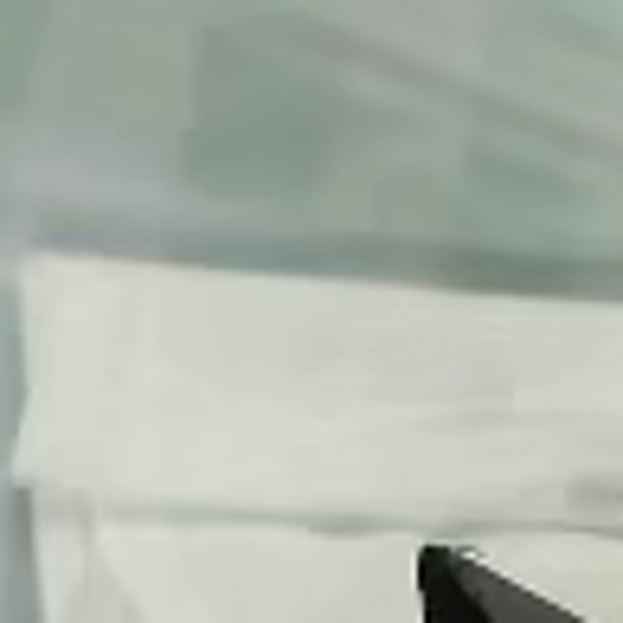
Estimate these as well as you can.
What's the z-distance of the surface at x=221, y=433 from the camera?
A. 68 cm
B. 36 cm
Answer: B
Along the viewing direction, how far away is the surface at x=555, y=529?
A. 23 cm
B. 42 cm
C. 74 cm
D. 133 cm
Answer: B
For this image, determine the depth of the surface at x=150, y=401.
A. 35 cm
B. 53 cm
Answer: A
